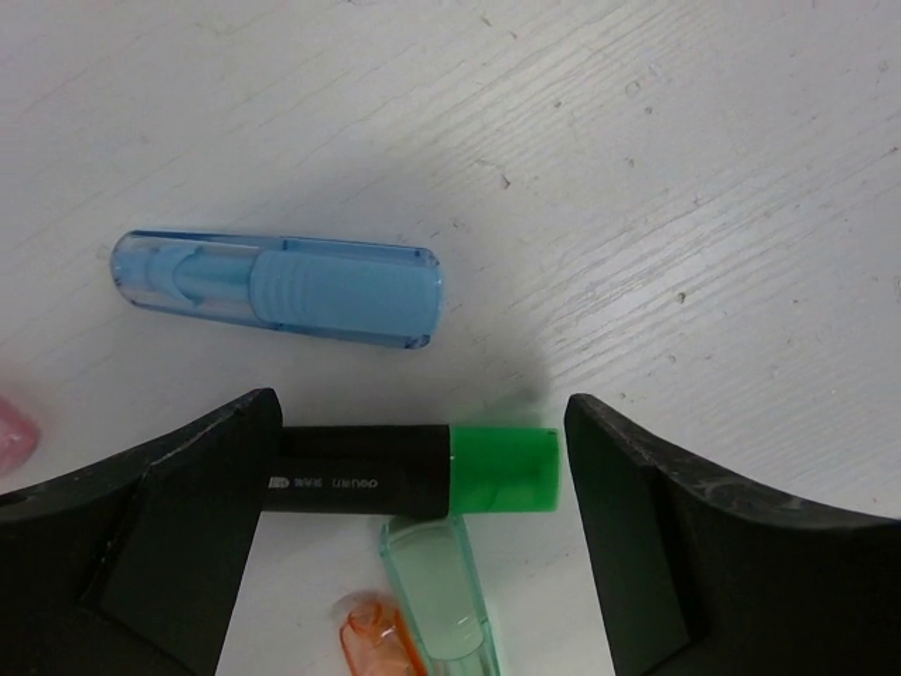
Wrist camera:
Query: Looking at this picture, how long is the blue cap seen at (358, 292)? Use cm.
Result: 8.4 cm
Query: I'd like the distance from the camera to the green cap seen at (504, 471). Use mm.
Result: 155 mm
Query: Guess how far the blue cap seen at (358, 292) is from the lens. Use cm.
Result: 14.1 cm
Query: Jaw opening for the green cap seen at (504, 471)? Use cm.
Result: 3.1 cm
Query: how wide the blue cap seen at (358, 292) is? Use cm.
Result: 2.3 cm
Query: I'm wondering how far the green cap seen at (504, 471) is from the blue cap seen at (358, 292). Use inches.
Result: 2.5 in
